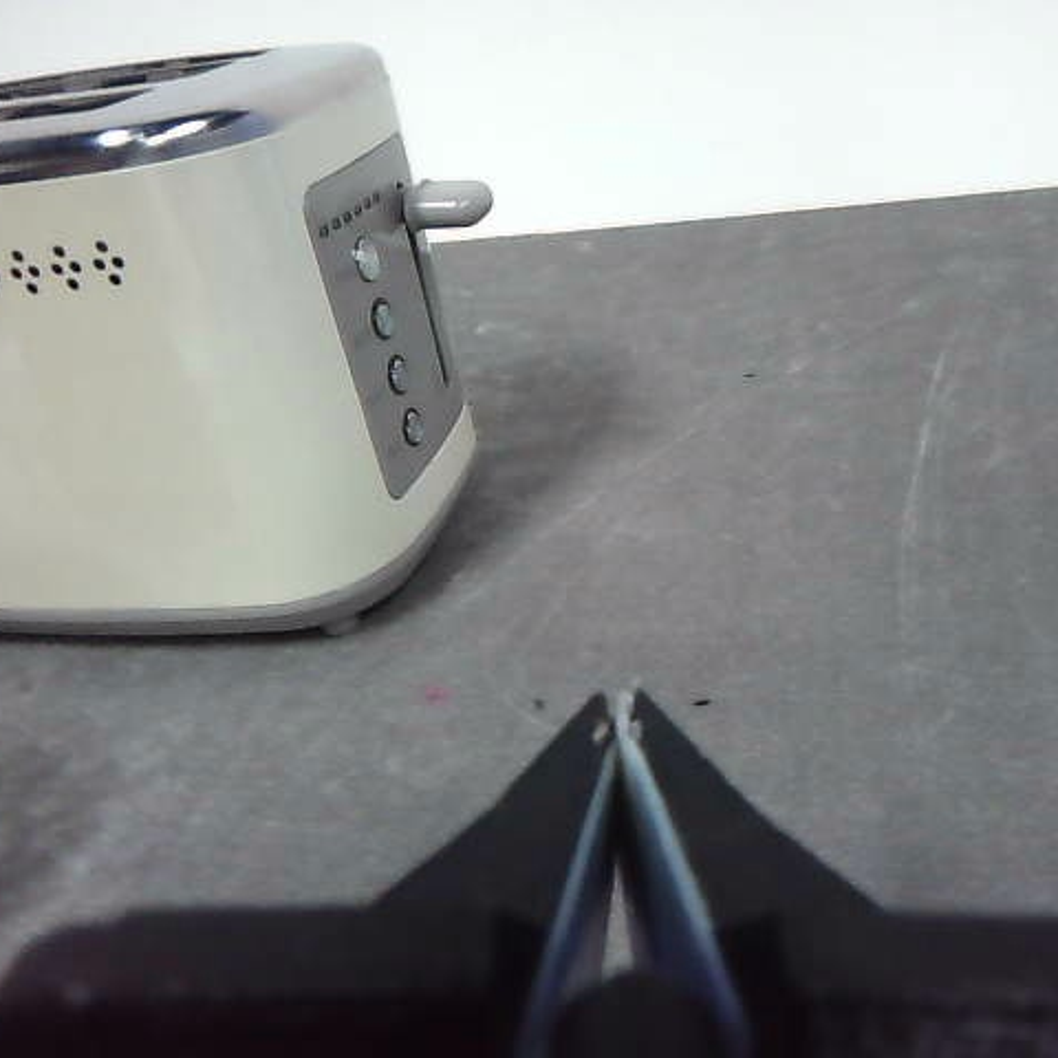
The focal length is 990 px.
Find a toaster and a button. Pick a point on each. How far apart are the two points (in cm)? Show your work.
Toaster: pixel (188, 413), depth ≈ 30.7 cm
Button: pixel (413, 428), depth ≈ 36.6 cm
Gap in the image plane ≈ 5.7 cm
Depth gap = 36.6 − 30.7 = 5.9 cm
Distance = √(gap in the image plane² + depth gap²) = √(5.7² + 5.9²) = 8.2 cm
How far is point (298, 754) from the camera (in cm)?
31.8
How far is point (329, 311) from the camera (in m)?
0.318
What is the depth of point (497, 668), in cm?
34.0
